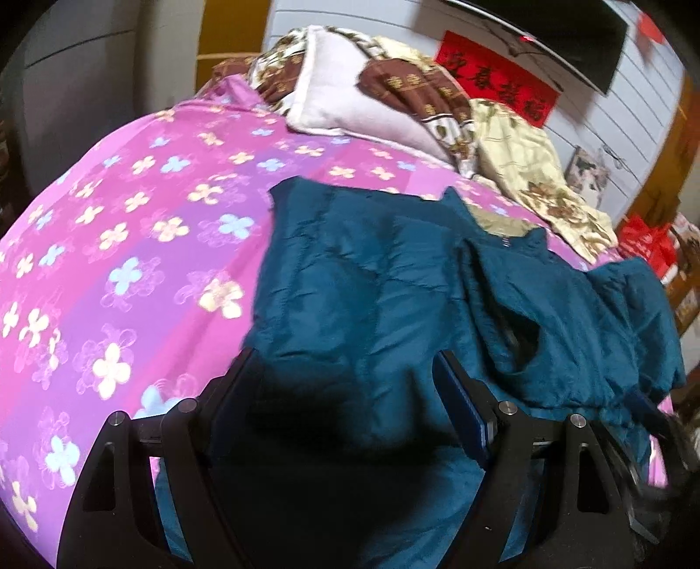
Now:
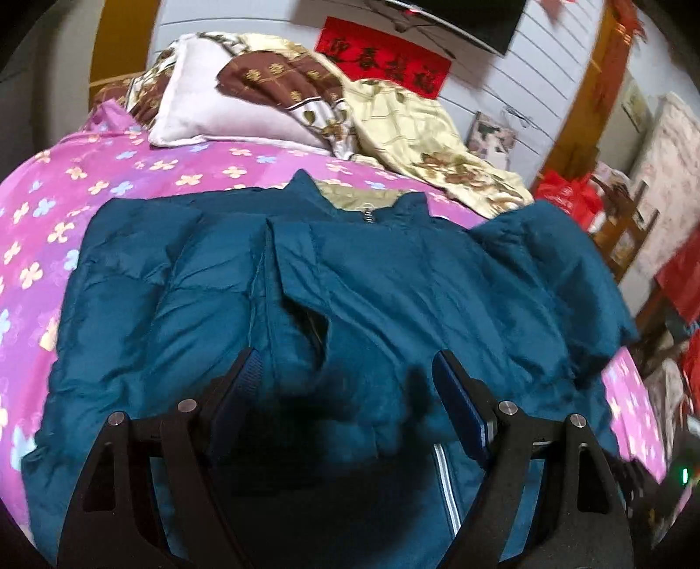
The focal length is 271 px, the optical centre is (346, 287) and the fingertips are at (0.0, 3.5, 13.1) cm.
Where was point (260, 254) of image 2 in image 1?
[457, 264]
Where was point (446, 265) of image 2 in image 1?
[577, 301]
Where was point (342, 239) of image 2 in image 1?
[518, 264]
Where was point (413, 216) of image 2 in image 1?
[540, 250]
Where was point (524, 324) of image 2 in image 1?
[615, 354]
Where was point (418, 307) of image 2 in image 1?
[565, 330]
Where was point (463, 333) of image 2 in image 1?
[586, 353]
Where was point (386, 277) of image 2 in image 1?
[549, 300]
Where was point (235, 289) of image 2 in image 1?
[439, 289]
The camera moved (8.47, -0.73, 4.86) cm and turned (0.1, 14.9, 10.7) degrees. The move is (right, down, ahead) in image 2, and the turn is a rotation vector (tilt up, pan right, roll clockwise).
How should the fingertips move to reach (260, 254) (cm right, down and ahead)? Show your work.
Same point in image 1: (457, 264)
Lens distortion: too large to triangulate
Estimated depth ≈ 17.4 cm
Right of the camera ≈ -5.7 cm
Down from the camera ≈ -2.2 cm
From the fingertips = (right, down, depth) - fingertips = (-5.7, -2.2, 17.4) - (0.0, 3.5, 13.1) = (-5.7, -5.7, 4.3) cm
Between the fingers? no
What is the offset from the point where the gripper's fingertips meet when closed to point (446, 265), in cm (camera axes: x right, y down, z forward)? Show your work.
Same point in image 1: (577, 301)
Lens distortion: too large to triangulate
Estimated depth ≈ 18.3 cm
Right of the camera ≈ 7.2 cm
Down from the camera ≈ -1.6 cm
From the fingertips = (right, down, depth) - fingertips = (7.2, -1.6, 18.3) - (0.0, 3.5, 13.1) = (7.2, -5.1, 5.2) cm
Between the fingers? no
